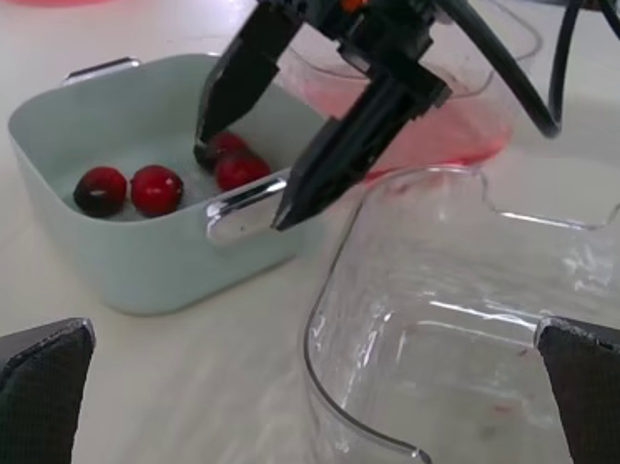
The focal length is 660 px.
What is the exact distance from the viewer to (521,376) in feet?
0.948

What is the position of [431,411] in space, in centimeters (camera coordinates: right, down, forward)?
(5.1, 7.5, 27.2)

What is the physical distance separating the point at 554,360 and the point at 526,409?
0.197 m

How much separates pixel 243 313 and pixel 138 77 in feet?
0.539

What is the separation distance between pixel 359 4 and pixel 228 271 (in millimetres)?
136

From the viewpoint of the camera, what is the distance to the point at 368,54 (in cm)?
24.0

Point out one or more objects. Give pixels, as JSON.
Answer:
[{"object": "colander", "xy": [123, 250]}]

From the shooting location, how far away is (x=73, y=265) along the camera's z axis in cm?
31.7

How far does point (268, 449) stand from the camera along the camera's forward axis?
252 millimetres

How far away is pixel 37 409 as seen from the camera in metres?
0.072

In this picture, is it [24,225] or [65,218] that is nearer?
[65,218]

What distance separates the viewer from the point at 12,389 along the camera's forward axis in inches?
2.65

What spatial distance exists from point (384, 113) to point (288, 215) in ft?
0.193

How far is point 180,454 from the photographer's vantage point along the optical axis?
24.9cm

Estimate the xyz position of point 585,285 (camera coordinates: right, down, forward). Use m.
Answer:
(0.138, 0.027, 0.337)

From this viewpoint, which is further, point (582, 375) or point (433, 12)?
point (433, 12)

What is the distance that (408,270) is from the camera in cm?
33.8

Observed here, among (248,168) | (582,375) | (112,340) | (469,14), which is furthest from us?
(248,168)
